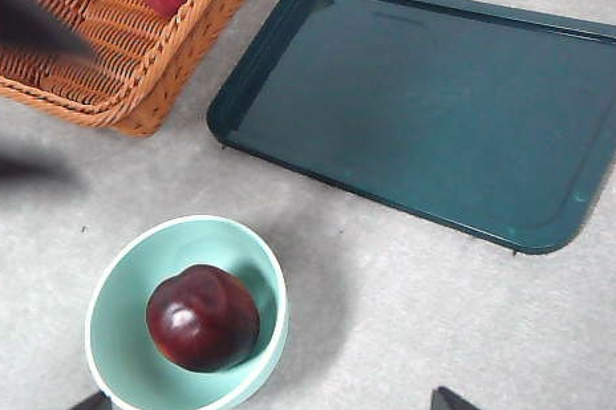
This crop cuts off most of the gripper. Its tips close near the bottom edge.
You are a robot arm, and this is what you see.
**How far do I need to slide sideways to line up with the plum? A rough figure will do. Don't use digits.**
left: three centimetres

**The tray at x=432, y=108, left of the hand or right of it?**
right

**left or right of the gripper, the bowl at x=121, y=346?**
left

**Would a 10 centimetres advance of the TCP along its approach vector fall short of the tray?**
yep

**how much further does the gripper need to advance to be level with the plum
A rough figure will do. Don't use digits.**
seventeen centimetres

